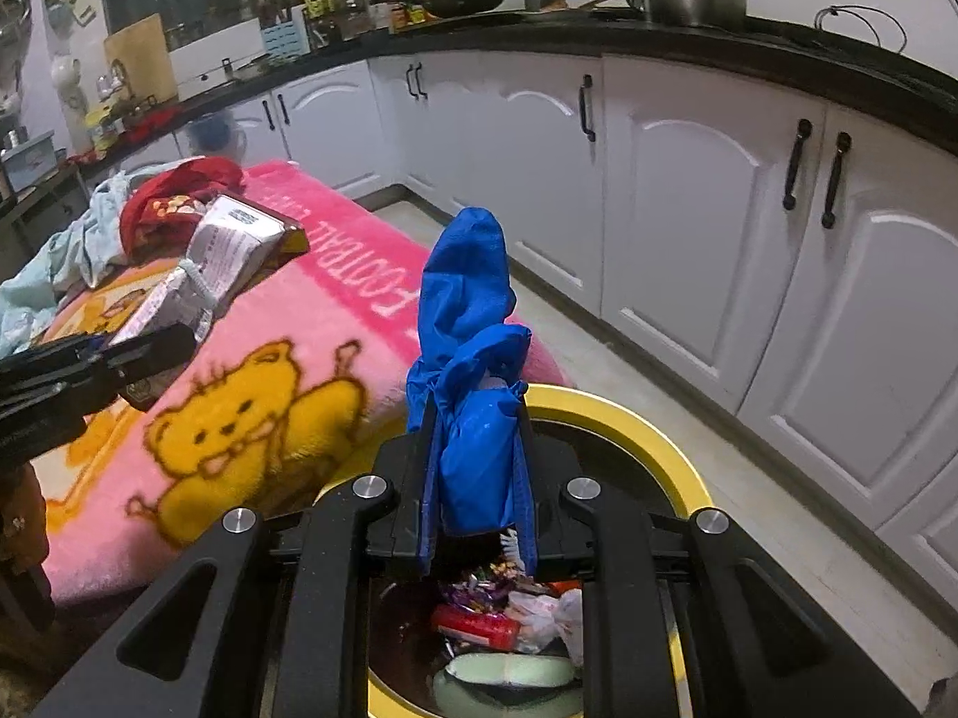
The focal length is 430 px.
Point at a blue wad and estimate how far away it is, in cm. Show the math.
Pixel: (469, 366)
Endpoints: (406, 392), (525, 389)
Size in the image = √((525 - 406)² + (392 - 389)²) = 119 px
Physical size ≈ 3.3 cm
Distance = focal length · physical size / size in the image = 430 · 3.3 / 119 = 11.9 cm
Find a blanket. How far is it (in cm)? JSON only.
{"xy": [299, 376], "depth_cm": 29.9}
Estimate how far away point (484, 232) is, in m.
0.13
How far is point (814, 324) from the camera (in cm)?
46.7
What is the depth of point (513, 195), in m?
1.07
